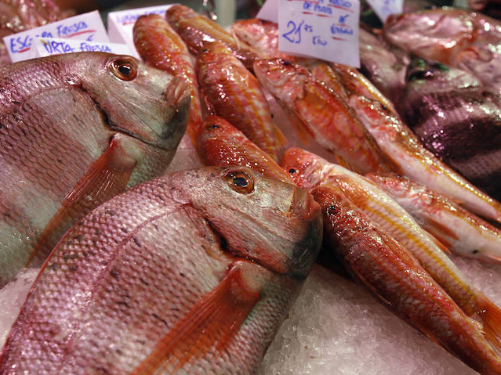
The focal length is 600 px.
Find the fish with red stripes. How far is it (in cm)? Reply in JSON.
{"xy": [168, 60], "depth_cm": 54.0}
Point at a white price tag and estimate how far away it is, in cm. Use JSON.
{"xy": [56, 30], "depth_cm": 57.1}
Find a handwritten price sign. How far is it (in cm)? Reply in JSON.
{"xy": [314, 23], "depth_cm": 59.5}
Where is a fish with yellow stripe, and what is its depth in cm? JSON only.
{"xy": [408, 239], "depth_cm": 45.4}
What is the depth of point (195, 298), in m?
0.350
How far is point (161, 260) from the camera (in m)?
0.355
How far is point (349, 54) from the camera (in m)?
0.612
